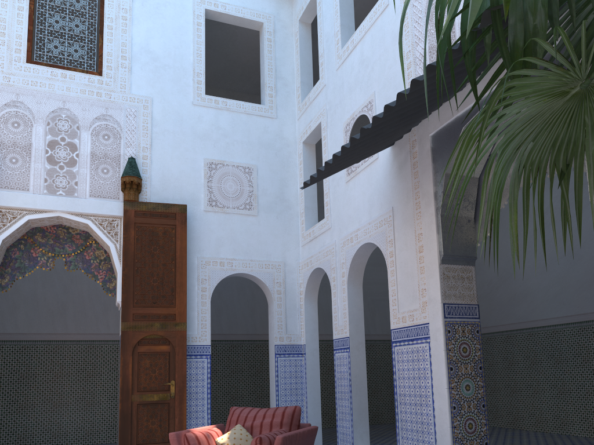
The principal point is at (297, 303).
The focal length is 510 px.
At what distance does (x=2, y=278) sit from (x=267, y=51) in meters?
3.58

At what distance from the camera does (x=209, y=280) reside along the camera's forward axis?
495 cm

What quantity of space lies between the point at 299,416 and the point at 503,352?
4563mm

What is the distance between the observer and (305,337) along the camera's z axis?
5.16 metres

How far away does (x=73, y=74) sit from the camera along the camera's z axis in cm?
476

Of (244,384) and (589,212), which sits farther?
(244,384)

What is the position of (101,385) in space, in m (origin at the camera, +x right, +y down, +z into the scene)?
(-2.53, 1.07, 6.58)

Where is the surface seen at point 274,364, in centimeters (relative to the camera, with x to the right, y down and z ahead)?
(-23, 62, 510)

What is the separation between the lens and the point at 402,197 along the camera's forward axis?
141 inches

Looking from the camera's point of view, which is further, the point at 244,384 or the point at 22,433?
the point at 244,384

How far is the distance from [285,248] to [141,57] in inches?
92.9

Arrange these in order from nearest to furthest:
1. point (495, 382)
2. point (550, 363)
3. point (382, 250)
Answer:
point (382, 250)
point (550, 363)
point (495, 382)

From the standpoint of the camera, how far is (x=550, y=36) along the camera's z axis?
195cm

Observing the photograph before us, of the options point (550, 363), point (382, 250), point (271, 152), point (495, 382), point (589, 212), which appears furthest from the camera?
point (495, 382)

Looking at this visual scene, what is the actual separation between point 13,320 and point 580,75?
650 centimetres

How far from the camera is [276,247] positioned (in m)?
5.27

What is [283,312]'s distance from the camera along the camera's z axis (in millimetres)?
5188

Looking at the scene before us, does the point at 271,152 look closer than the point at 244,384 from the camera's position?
Yes

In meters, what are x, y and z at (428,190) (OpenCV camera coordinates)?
(0.85, -0.72, 3.27)

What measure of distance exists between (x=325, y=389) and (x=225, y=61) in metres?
4.95

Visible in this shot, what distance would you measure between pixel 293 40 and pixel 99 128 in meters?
2.42

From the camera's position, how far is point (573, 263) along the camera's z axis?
19.8 ft

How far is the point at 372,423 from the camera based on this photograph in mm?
7937
